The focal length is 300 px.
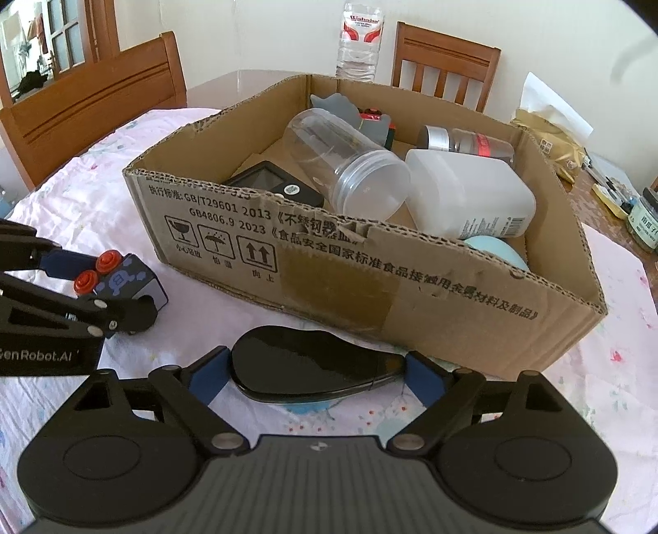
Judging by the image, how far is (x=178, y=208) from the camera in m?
0.136

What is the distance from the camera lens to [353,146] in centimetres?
17.3

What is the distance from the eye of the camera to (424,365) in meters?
0.117

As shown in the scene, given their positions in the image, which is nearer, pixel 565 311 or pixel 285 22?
pixel 565 311

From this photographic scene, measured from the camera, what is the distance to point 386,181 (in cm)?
17.1

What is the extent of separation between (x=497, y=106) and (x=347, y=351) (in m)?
1.242

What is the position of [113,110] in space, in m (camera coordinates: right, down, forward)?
(-0.377, -0.316, 0.402)

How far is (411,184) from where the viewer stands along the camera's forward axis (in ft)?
0.605

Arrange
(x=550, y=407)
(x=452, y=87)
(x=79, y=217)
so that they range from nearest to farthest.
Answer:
(x=550, y=407), (x=79, y=217), (x=452, y=87)

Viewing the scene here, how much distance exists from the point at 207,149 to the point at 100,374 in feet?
0.551

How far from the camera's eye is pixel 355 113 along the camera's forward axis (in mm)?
229

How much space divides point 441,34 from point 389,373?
1.177m

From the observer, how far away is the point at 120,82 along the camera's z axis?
386mm

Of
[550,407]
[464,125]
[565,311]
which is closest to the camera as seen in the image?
[550,407]

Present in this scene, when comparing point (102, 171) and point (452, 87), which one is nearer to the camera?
point (102, 171)

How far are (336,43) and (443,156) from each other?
1166 millimetres

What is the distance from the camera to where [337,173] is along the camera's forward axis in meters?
0.172

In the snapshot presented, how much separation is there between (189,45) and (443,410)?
5.834ft

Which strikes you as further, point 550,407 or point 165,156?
point 165,156

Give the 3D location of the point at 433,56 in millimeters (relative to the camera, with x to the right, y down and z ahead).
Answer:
(410, -807, 818)

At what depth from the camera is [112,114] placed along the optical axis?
1.328 feet

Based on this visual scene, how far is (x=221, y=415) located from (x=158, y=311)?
78 mm

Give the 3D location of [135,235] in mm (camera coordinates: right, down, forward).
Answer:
(-142, -36, 205)
